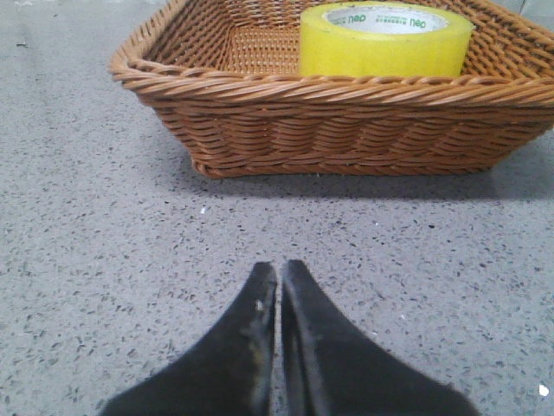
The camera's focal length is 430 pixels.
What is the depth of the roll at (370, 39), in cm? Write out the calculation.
True size ≈ 10.3 cm
Opposite edges: (299, 39), (469, 39)
Size in pixels = 469 - 299 = 170 px
Distance = focal length · true size / size in pixels = 430 · 10.3 / 170 = 26.1 cm
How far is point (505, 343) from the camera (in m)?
0.157
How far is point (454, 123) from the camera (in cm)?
19.8
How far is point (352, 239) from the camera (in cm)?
20.2
